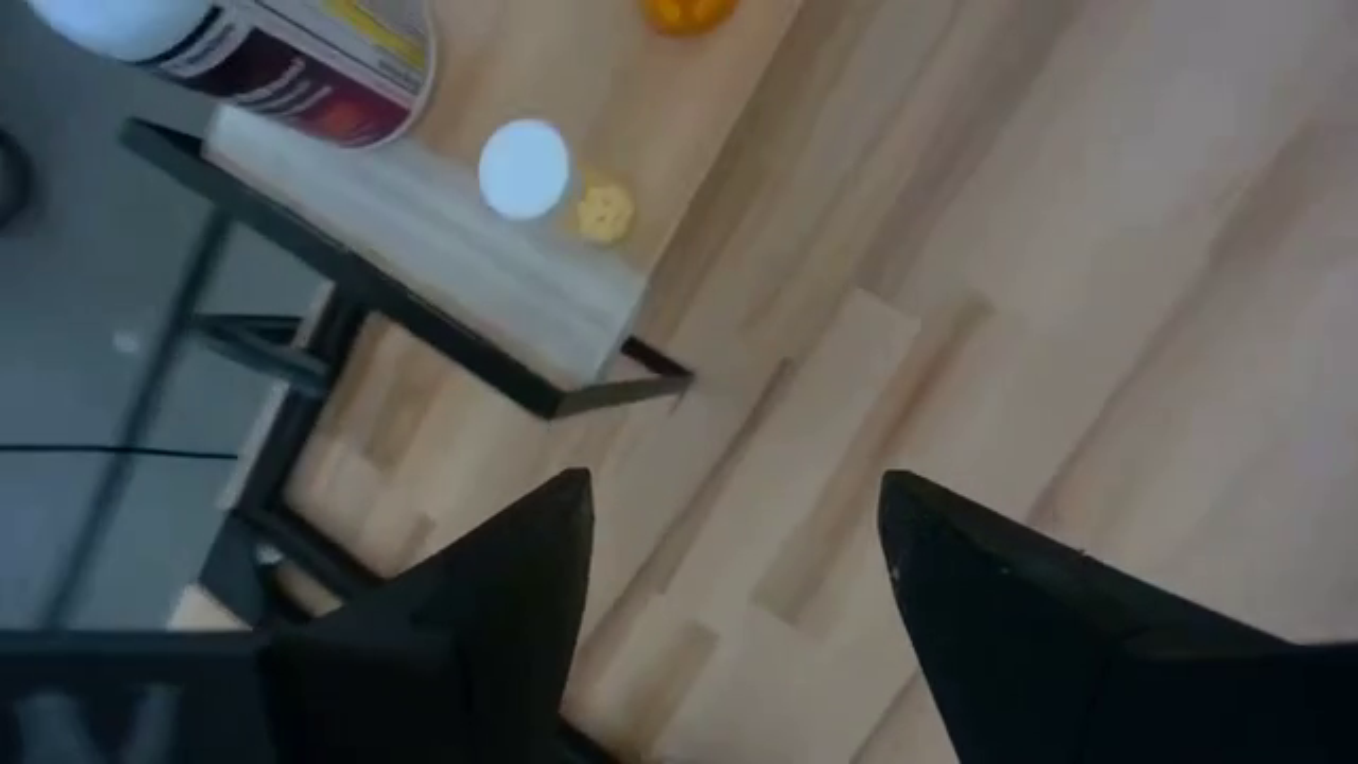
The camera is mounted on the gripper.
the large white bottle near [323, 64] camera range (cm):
20
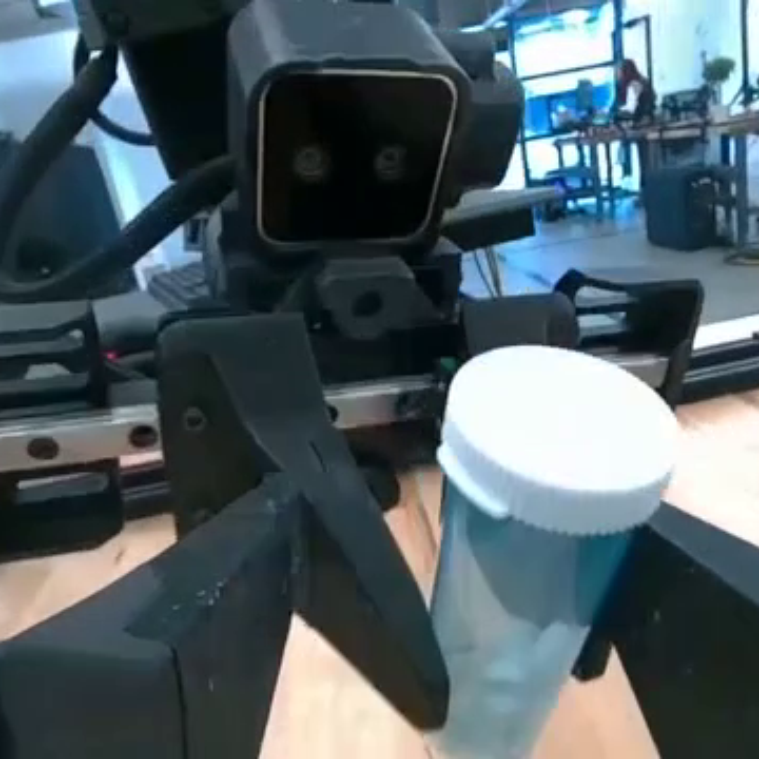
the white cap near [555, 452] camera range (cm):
7
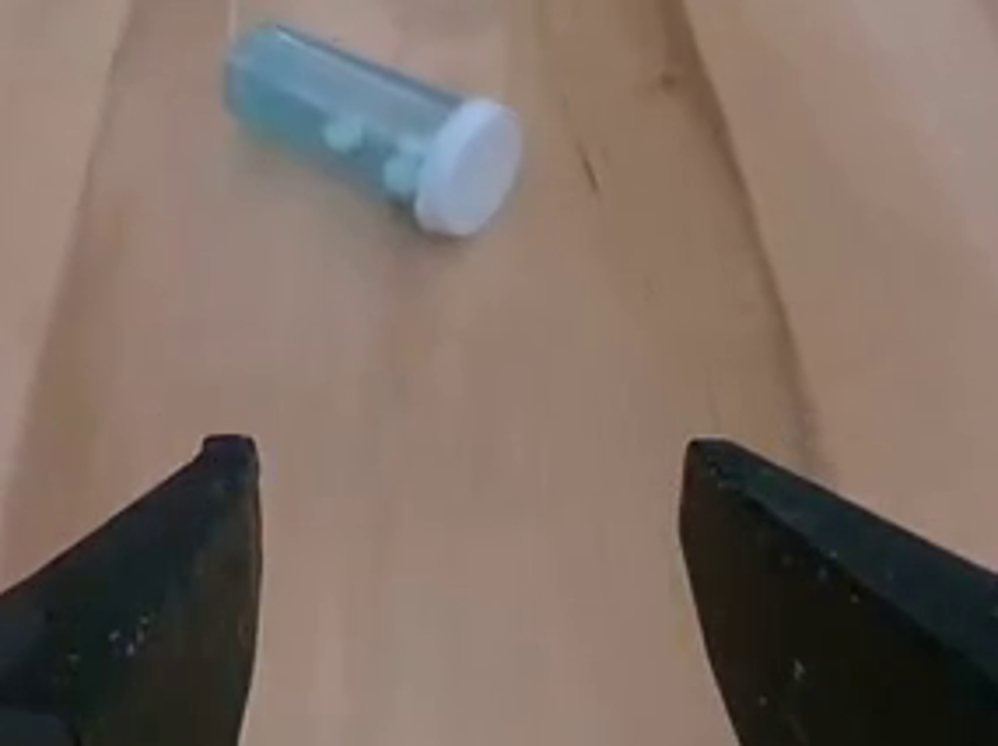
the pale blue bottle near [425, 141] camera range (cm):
21
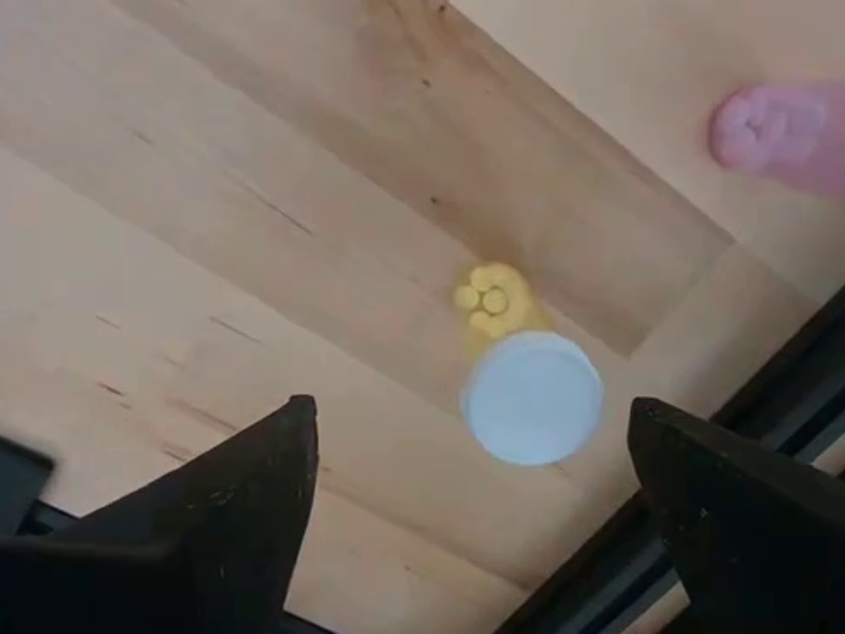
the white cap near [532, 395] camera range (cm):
10
